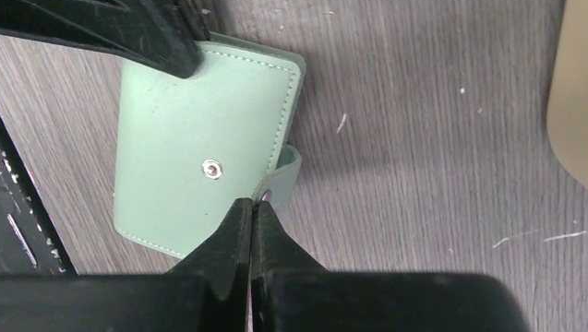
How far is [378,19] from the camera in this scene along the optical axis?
0.531ft

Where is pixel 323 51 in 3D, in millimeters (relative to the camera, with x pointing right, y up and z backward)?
(12, 48, -169)

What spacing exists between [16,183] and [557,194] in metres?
0.276

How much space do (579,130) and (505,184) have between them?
0.164ft

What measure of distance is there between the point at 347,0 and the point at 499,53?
63 mm

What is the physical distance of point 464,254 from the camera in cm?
20.2

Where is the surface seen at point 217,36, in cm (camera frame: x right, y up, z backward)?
(-3.1, 5.2, -15.7)

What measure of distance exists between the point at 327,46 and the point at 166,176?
0.295ft

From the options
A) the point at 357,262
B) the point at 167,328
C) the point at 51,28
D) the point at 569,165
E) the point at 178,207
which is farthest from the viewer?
the point at 357,262

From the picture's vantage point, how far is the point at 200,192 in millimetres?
175

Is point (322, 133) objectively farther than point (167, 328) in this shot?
Yes

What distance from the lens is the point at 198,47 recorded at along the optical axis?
0.149m

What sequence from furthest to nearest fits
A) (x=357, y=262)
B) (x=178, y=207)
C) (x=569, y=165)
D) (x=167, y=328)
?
(x=357, y=262) → (x=178, y=207) → (x=569, y=165) → (x=167, y=328)

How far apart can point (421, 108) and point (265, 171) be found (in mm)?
72

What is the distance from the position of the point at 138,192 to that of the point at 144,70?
0.187ft

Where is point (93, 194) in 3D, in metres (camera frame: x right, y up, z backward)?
(-0.111, -0.016, -0.212)

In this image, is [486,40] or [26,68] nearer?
[486,40]

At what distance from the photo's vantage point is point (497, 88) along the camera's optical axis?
6.62 inches

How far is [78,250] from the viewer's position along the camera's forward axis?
0.231 metres

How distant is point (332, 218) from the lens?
0.201 m

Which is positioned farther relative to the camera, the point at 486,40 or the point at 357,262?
the point at 357,262

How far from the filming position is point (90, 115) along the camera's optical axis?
19.3 centimetres

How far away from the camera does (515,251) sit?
197 millimetres
